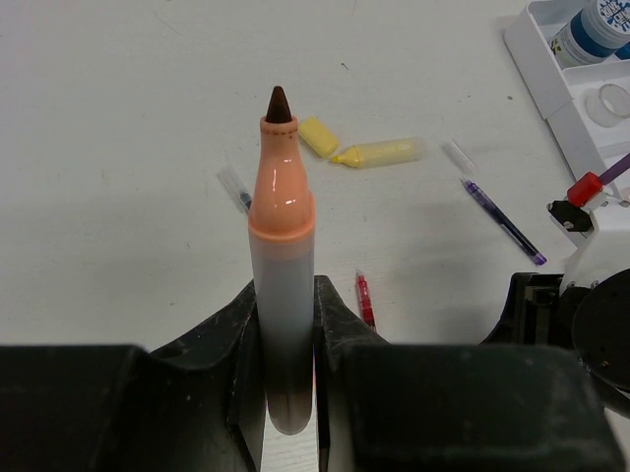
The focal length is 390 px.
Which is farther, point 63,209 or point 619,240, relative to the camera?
point 63,209

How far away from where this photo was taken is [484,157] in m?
0.426

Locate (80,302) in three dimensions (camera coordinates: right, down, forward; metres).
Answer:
(-0.183, 0.051, 0.308)

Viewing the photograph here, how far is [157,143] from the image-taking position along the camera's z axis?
1.177 ft

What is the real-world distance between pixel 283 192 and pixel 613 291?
0.729 feet

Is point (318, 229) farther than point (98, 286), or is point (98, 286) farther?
point (318, 229)

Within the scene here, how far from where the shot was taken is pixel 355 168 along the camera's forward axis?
391 mm

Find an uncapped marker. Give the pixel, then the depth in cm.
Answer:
(281, 237), 8.2 cm

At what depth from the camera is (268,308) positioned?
0.093 m

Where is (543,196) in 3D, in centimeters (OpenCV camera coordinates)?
(26.3, -4.8, 42.7)

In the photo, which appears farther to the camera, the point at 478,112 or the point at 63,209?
the point at 478,112

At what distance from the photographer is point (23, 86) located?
13.76 inches

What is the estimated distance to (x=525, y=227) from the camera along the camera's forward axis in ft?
1.348

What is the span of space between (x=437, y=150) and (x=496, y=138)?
0.263 feet

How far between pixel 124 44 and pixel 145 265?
228 millimetres

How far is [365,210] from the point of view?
0.380m

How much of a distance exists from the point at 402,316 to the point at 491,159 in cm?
21.1

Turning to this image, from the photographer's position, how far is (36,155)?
33.4 cm
